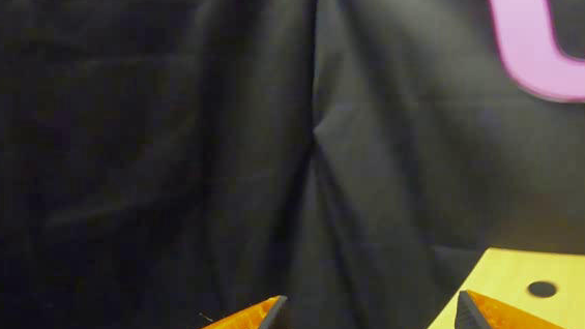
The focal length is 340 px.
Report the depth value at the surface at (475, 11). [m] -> 0.415 m
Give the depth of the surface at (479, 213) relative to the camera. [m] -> 0.515 m
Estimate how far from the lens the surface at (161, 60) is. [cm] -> 64.6 cm
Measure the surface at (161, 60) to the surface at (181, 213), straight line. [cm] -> 39.1 cm
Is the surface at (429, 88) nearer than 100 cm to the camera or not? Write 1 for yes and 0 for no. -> 1
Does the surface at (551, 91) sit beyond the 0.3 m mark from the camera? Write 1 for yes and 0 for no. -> 1
